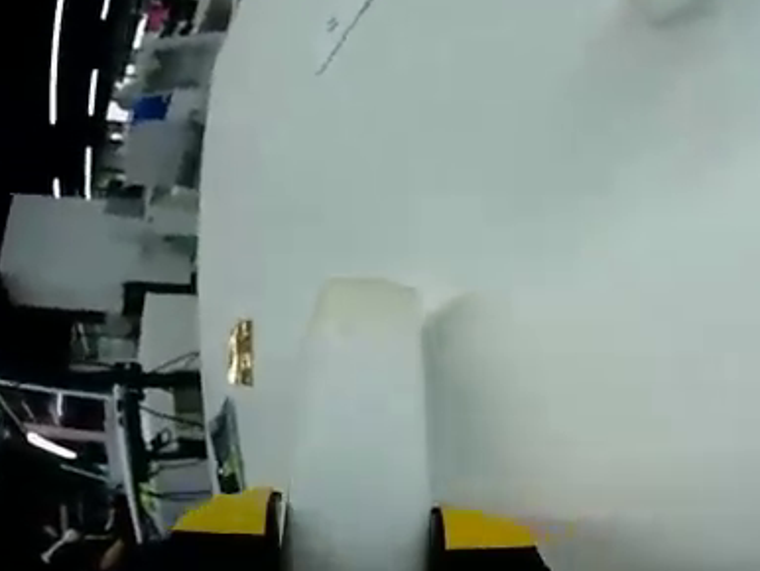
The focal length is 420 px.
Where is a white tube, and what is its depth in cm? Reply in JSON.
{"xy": [357, 540], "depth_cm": 8.7}
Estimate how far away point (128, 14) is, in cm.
373.0
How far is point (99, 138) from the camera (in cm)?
438.7
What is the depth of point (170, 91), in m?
1.62
